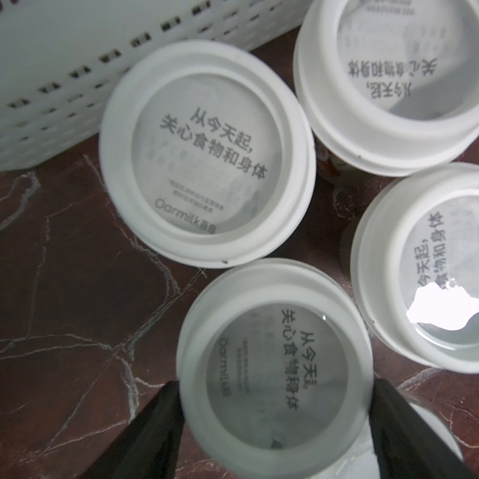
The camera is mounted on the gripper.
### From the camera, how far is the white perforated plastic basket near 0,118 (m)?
0.082 meters

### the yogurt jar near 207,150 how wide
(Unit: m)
0.065 meters

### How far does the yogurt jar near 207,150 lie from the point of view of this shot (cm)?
9.5 centimeters

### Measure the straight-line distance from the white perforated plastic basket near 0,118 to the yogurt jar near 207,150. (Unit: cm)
6.2 centimeters

